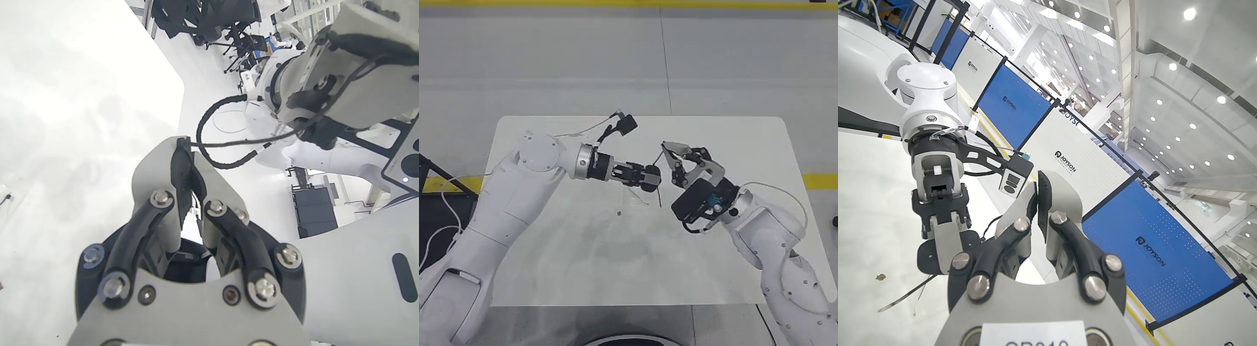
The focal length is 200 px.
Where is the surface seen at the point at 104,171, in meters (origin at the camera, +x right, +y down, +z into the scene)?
(-0.170, -0.002, 0.312)

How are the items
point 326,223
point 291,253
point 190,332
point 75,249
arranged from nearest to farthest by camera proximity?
point 190,332 → point 291,253 → point 75,249 → point 326,223

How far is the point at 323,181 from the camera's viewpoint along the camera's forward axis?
5.17m

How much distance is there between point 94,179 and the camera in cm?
29.4

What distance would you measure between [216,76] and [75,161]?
3.29 meters

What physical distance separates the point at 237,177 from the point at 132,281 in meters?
3.06

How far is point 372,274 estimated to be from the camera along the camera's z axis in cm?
36.4

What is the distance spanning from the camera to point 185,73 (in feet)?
7.45

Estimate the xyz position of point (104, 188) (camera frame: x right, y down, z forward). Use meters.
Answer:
(-0.166, 0.025, 0.306)

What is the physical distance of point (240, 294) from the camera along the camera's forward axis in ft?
0.22

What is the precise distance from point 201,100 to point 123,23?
2.19 m

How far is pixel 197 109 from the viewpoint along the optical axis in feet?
7.78

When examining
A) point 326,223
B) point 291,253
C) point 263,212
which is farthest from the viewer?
point 326,223

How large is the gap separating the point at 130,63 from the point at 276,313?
1.589 feet

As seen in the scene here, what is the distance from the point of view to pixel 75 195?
26.4cm

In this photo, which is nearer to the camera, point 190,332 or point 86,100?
point 190,332

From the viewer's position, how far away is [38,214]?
22.1 cm

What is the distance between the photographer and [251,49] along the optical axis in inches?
131.84

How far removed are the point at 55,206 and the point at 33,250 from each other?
0.05 meters

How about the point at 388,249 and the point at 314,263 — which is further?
the point at 314,263

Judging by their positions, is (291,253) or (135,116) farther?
(135,116)

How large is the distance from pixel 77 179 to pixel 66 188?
0.84 inches

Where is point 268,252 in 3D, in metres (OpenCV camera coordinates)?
(0.022, 0.029, 0.080)
